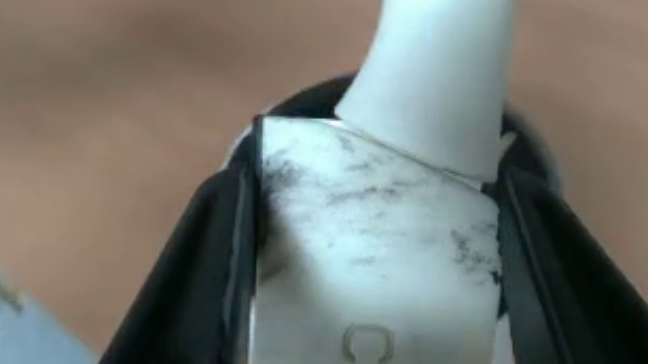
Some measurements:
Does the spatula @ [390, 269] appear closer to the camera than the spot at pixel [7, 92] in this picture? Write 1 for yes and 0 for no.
1
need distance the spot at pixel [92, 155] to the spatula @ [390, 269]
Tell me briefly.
52.0 cm
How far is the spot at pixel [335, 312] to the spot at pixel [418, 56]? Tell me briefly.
Around 4.8 cm.
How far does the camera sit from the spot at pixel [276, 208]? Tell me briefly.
That's 12.5 cm.
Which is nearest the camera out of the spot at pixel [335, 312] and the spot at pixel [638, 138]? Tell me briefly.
The spot at pixel [335, 312] is closest.
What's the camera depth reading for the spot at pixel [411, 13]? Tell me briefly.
Around 12.0 cm.
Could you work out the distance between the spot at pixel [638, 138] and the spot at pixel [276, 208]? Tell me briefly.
51.3 cm
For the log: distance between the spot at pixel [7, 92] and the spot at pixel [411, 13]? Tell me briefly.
Around 62.8 cm.
